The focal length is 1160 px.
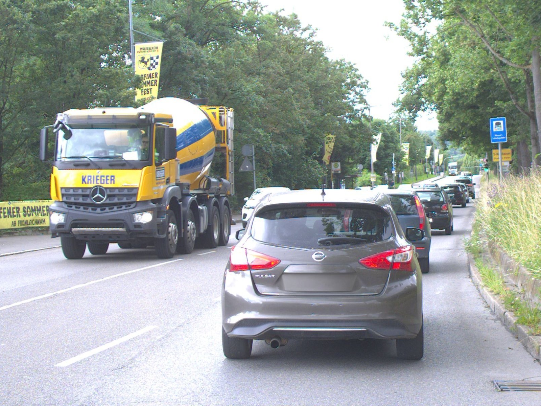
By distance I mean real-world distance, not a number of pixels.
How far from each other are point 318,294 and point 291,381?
75cm

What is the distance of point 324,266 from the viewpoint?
9452 millimetres

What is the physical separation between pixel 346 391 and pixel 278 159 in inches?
2509

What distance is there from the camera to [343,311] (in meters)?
9.40

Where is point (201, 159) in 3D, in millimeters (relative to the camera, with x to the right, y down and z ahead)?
(-1663, -1031, 27899)

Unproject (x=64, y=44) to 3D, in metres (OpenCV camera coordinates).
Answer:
(-8.03, -6.16, 45.25)

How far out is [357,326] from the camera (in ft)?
30.8

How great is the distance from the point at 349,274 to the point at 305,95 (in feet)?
197

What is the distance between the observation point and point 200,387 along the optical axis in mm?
9021

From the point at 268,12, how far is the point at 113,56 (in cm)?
3288

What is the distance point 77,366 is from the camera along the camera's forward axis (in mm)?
10039

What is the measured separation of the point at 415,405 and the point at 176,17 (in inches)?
1792

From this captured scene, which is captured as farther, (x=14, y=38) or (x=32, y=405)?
(x=14, y=38)

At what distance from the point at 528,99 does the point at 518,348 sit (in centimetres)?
4217

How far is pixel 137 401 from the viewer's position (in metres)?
8.38

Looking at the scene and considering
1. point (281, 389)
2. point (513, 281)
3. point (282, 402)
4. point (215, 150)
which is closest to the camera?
point (282, 402)

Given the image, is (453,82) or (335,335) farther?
(453,82)

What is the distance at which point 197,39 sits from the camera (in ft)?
182

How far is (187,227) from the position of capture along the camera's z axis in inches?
1005

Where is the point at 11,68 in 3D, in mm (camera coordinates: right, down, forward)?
(-9716, -4991, 43492)

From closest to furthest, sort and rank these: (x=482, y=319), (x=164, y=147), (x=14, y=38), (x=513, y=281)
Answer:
(x=482, y=319) → (x=513, y=281) → (x=164, y=147) → (x=14, y=38)

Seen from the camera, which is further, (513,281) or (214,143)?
(214,143)

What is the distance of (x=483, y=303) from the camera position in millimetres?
15281
